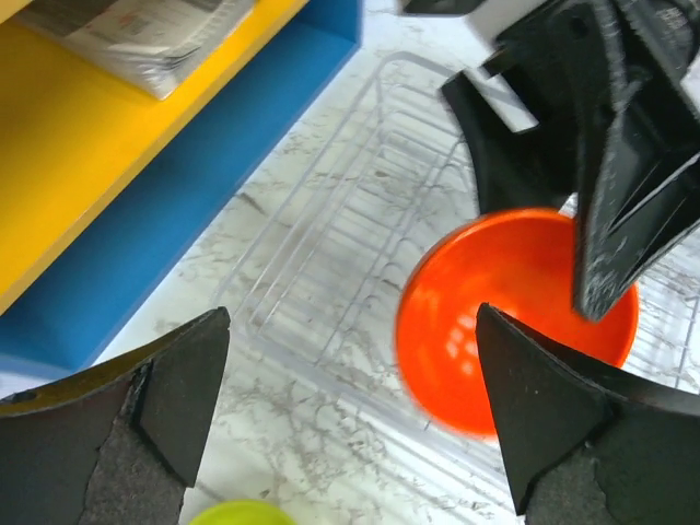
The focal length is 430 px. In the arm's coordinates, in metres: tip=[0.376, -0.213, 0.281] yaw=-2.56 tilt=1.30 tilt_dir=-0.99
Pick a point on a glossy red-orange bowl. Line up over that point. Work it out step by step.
Glossy red-orange bowl: pixel (509, 261)
Going straight down, the gripper lands at: (355, 403)
Error right in the image ≈ 0.079 m
Error up in the image ≈ 0.046 m
Image right, in the arm's axes = (cos(yaw), sin(yaw)) = (cos(-2.56), sin(-2.56)) = (-0.836, -0.549)
Image up, in the arm's axes = (-sin(yaw), cos(yaw)) = (0.549, -0.836)
Move = error right * image right + error up * image up = 0.079 * (-0.836, -0.549) + 0.046 * (0.549, -0.836) = (-0.041, -0.082) m
New position = tip + move = (0.376, -0.213) + (-0.041, -0.082) = (0.335, -0.295) m
Length of the move = sqrt((-0.041)^2 + (-0.082)^2) = 0.092 m
Lined up to begin with (within 0.02 m)? 0.092 >= 0.02, so no
